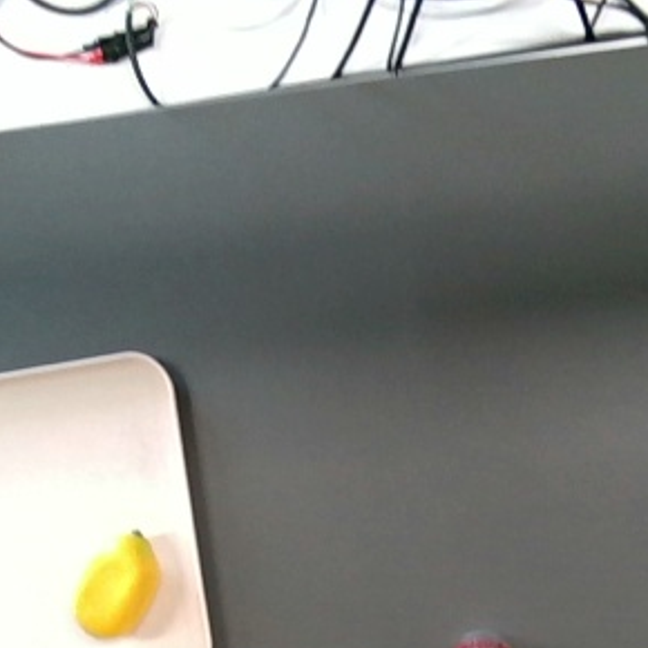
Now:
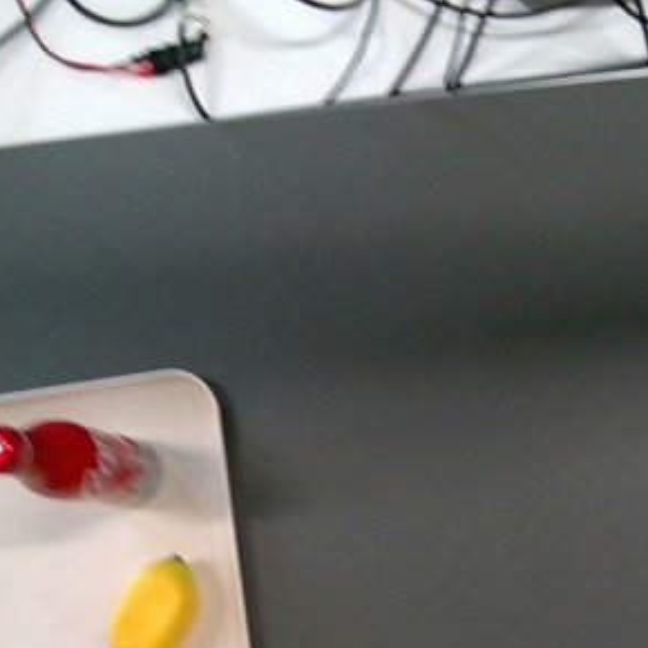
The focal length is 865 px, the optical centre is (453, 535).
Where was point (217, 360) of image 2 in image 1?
[170, 342]
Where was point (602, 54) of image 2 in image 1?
[539, 32]
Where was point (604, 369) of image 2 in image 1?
[544, 345]
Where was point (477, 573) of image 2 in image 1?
[422, 544]
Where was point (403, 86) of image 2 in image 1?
[345, 68]
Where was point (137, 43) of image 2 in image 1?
[88, 31]
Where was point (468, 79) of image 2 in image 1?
[409, 60]
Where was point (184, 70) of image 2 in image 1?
[133, 57]
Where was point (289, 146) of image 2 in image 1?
[236, 131]
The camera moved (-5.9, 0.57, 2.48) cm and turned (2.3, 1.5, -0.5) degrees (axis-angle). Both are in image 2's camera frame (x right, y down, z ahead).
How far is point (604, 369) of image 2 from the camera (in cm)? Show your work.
Match in image 1: (544, 345)
Lens distortion: small
Without the rotation = (544, 345) rotated by (-2.3, -1.5, 0.5) degrees = (522, 382)
Shift in x = 522 - 604 = -82 px
Pixels from centre = 522 - 453 = 69 px
Depth = (focal length · move right - pixels from centre · move ahead) / shift = (865 · (-5.9) - 69 · 2.48) / (-82) = (-5103.5 - 171.12) / (-82) = -5274.62 / (-82) = 64.3 cm
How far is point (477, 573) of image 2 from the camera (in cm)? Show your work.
Match in image 1: (422, 544)
Lens distortion: small
Without the rotation = (422, 544) rotated by (-2.3, -1.5, 0.5) degrees = (399, 578)
Shift in x = 399 - 477 = -78 px
Pixels from centre = 399 - 453 = -54 px
Depth = (focal length · move right - pixels from centre · move ahead) / shift = (865 · (-5.9) - (-54) · 2.48) / (-78) = (-5103.5 - (-133.92)) / (-78) = -4969.58 / (-78) = 63.7 cm
